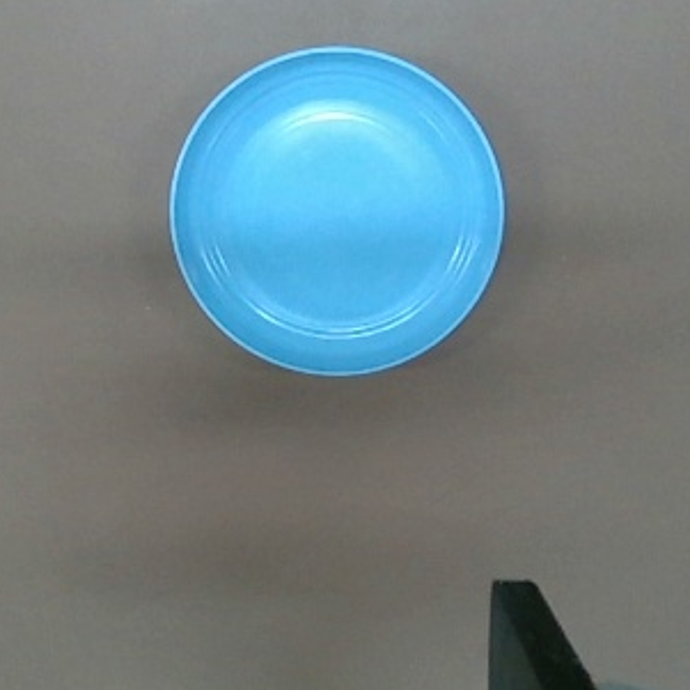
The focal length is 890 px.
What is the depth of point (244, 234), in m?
0.550
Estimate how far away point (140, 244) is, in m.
0.558
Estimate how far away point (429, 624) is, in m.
0.606
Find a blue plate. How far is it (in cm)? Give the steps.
Pixel: (338, 191)
Endpoints: (170, 212), (503, 212)
Size in the image = 503 - 170 = 333 px
Actual size ≈ 19.7 cm
Depth = focal length × actual size / size in the image = 890 × 19.7 / 333 = 52.7 cm
